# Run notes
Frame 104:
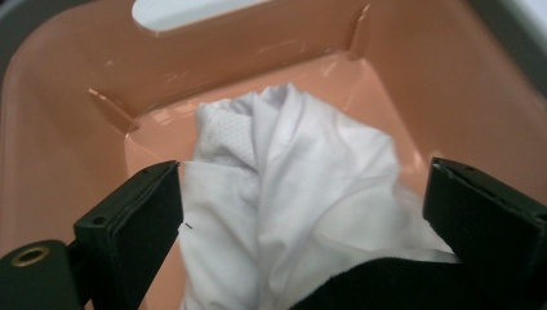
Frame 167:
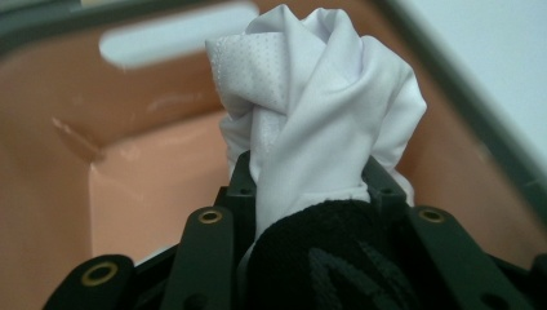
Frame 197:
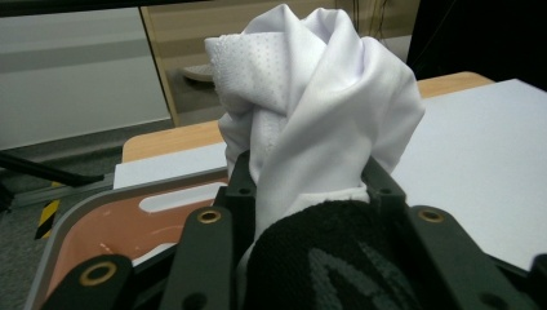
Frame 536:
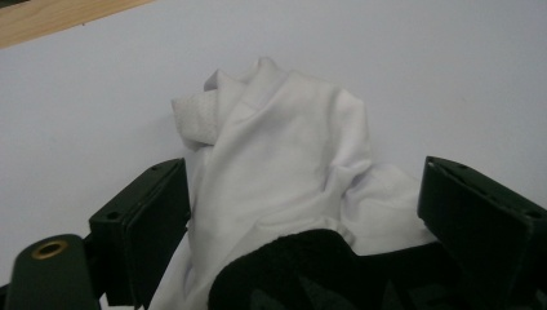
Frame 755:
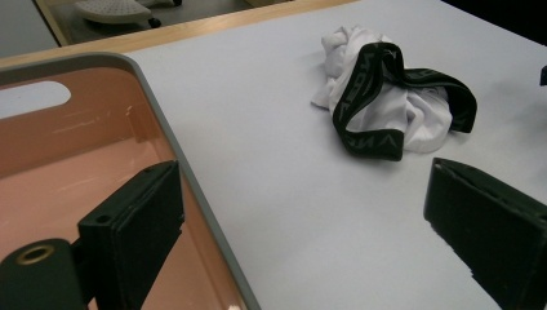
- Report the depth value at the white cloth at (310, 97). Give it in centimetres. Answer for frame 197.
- 7.9 centimetres
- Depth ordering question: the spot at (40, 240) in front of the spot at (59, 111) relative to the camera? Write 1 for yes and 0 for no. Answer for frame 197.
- 1
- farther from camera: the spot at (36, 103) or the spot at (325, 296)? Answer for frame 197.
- the spot at (36, 103)
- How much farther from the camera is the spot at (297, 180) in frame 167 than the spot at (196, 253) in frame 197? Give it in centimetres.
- 2.4 centimetres
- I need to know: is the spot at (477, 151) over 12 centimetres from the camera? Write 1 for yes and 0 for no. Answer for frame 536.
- 1
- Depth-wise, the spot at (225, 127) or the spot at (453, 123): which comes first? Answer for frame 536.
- the spot at (225, 127)
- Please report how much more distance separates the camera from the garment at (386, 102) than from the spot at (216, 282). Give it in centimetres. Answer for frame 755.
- 9.1 centimetres
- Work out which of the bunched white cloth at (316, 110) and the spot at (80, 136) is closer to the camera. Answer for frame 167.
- the bunched white cloth at (316, 110)
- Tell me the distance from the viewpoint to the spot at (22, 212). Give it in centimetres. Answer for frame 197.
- 113.1 centimetres
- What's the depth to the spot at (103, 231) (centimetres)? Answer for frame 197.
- 24.9 centimetres
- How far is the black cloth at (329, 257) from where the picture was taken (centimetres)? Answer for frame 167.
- 6.2 centimetres
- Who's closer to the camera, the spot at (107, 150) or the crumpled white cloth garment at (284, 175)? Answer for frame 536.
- the crumpled white cloth garment at (284, 175)
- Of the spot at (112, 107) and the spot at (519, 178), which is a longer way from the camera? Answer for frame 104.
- the spot at (112, 107)
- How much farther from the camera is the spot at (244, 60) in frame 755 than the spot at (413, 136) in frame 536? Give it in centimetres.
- 20.5 centimetres
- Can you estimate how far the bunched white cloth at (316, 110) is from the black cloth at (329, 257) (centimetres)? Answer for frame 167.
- 4.0 centimetres
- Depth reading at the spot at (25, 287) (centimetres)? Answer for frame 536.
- 4.8 centimetres
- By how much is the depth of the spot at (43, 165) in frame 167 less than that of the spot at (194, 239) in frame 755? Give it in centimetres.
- 6.2 centimetres
